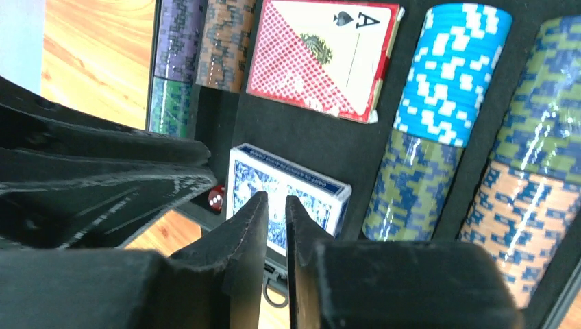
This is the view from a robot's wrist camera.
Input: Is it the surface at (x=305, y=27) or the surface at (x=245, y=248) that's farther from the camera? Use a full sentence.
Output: Ranking the surface at (x=305, y=27) and the surface at (x=245, y=248) by depth, the farther comes out as the surface at (x=305, y=27).
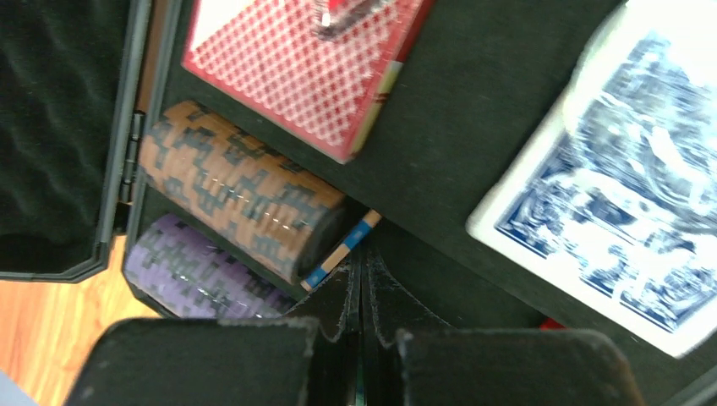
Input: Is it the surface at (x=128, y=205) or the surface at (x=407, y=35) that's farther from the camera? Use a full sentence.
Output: Ranking the surface at (x=128, y=205) and the surface at (x=407, y=35) by depth, the farther comes out as the surface at (x=128, y=205).
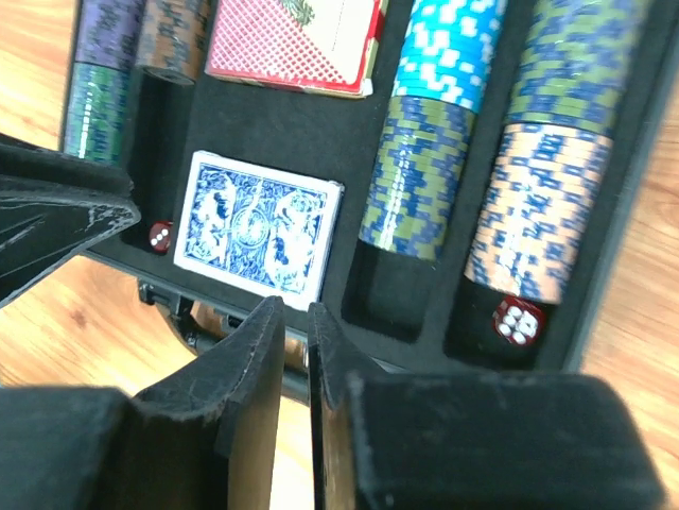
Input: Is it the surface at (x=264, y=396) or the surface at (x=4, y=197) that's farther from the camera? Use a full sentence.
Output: Ranking the surface at (x=264, y=396) and the surface at (x=4, y=197) by depth, the farther comes out as the surface at (x=4, y=197).
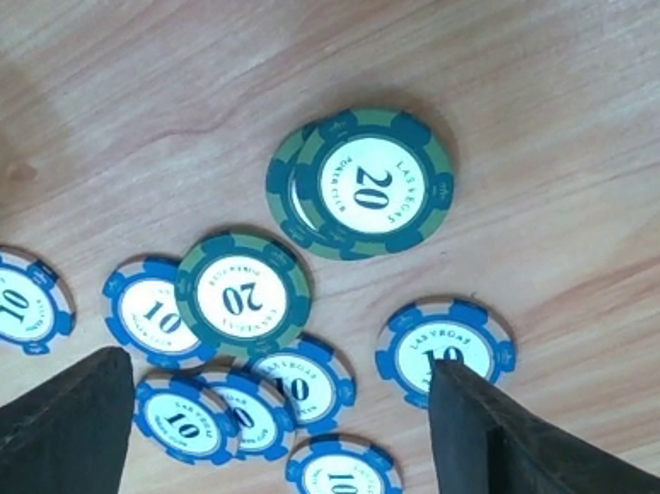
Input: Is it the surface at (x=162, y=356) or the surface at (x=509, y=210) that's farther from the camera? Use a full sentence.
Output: Ranking the surface at (x=162, y=356) and the surface at (x=509, y=210) by depth, the farther comes out as the surface at (x=162, y=356).
